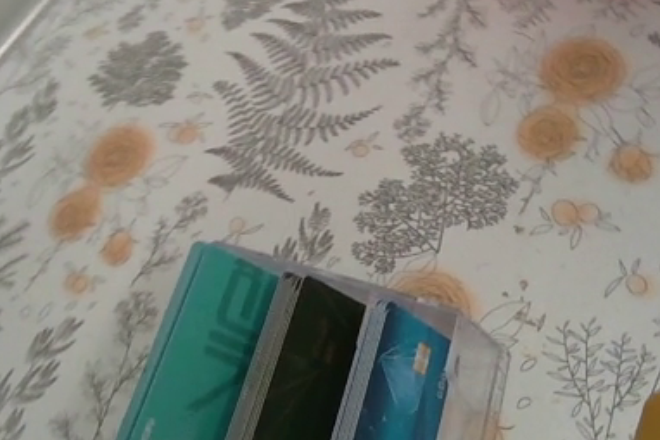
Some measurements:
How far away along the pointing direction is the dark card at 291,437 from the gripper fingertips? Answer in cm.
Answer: 10.7 centimetres.
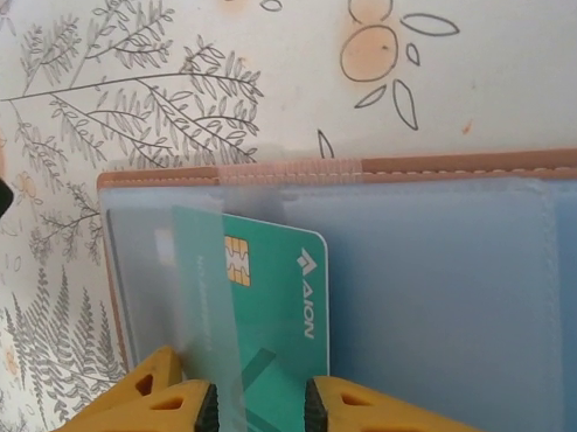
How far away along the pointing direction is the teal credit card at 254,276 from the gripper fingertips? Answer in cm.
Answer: 2.2 centimetres.
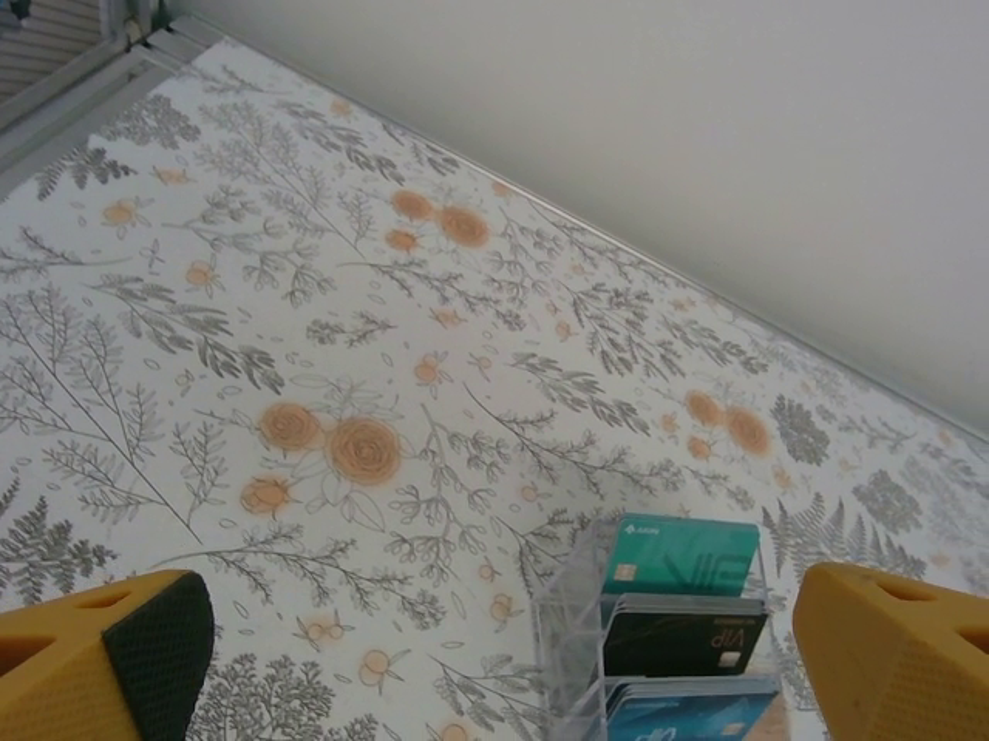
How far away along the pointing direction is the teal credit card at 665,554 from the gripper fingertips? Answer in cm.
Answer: 15.8 centimetres.
